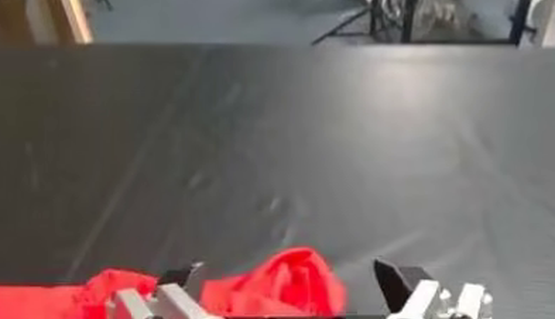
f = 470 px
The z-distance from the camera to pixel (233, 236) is 284 millimetres.
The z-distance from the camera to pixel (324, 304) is 251 millimetres.
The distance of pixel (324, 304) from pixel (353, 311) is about 18 millimetres.
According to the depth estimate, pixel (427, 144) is 350 millimetres from the camera.
